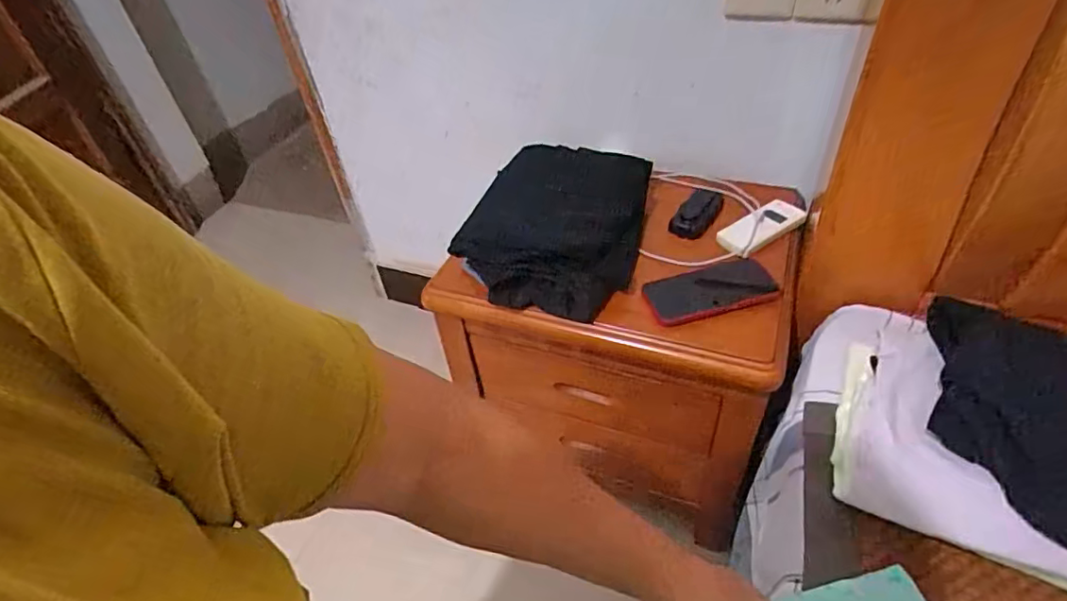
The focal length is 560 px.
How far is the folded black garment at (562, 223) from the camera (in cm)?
78.7
